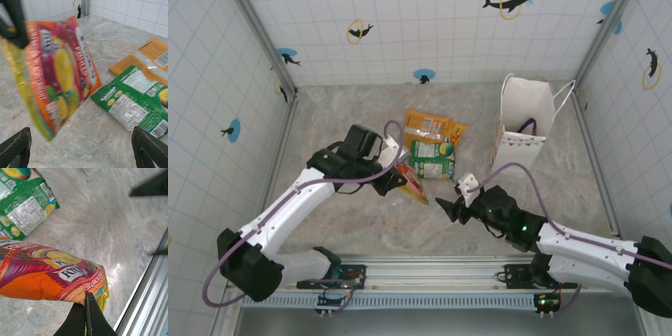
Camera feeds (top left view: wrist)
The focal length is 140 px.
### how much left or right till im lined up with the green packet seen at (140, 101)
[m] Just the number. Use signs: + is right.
+0.115

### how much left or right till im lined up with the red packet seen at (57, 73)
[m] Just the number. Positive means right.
-0.028

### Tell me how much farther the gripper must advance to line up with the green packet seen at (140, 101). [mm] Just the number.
153

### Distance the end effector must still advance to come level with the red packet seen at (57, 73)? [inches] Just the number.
2.9

